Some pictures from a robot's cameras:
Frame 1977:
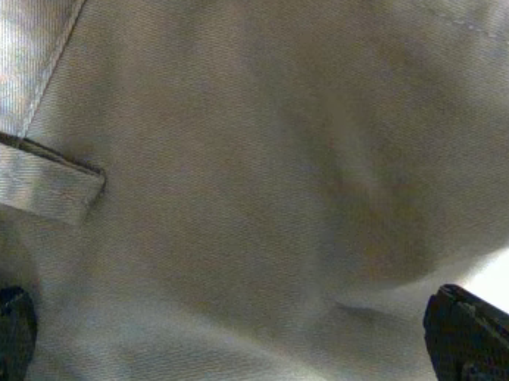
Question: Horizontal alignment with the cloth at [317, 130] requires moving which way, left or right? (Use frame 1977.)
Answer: right

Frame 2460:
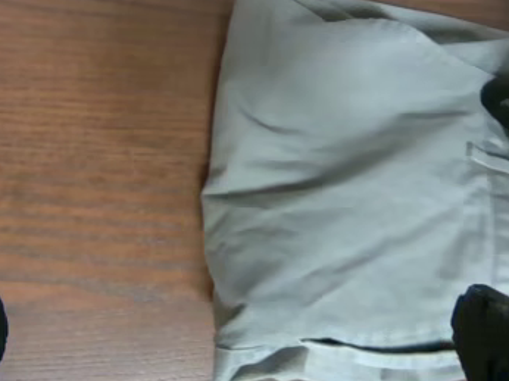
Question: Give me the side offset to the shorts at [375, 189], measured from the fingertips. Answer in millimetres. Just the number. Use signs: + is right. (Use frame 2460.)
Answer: 93

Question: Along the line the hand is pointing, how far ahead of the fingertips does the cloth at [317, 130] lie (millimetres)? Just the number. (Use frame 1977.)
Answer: 21

